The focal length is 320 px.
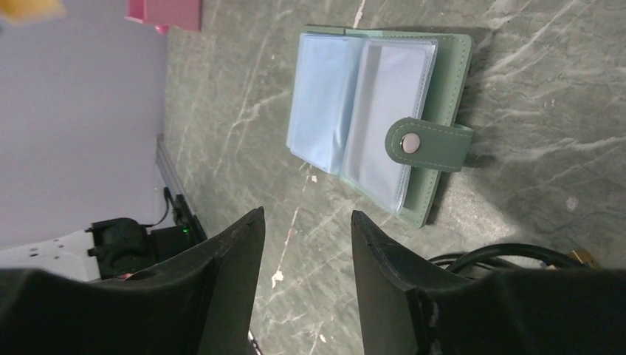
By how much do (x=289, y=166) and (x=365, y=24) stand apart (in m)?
0.14

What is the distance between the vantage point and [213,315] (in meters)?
0.08

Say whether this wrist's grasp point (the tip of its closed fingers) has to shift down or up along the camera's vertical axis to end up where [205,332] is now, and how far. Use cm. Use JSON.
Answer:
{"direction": "down", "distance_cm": 1.7}

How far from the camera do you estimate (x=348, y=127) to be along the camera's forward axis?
0.22 metres

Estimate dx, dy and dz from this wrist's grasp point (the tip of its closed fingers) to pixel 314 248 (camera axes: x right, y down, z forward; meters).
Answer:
(0.002, 0.045, 0.132)

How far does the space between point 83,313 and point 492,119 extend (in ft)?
0.55

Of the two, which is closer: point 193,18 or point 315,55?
point 315,55

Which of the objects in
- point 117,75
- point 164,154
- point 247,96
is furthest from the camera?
point 164,154

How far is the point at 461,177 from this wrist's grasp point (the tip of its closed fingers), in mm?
86

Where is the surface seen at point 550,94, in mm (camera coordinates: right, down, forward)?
(98, -34, 134)

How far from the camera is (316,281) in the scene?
0.28 metres

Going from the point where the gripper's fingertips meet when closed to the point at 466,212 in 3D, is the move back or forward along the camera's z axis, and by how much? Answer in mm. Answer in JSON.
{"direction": "forward", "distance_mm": 19}

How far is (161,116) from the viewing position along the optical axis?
71.3 centimetres

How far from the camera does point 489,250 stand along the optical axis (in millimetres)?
152

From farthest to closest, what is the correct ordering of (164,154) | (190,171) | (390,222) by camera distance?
(164,154) → (190,171) → (390,222)

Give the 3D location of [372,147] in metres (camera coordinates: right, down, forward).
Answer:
(0.033, -0.017, 0.198)

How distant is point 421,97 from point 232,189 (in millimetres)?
309

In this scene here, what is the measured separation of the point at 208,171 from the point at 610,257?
463mm

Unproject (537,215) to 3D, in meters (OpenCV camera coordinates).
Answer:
(0.098, 0.018, 0.142)

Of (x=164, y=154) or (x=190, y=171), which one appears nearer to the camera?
(x=190, y=171)

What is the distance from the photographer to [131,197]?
789 millimetres

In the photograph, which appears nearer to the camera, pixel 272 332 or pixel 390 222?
pixel 390 222

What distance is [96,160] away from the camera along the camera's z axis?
2.272ft

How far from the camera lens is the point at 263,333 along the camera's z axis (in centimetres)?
38.3

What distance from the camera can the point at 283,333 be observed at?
0.34 metres

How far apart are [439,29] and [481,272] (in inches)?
5.08

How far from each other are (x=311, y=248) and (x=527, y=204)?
0.18 meters
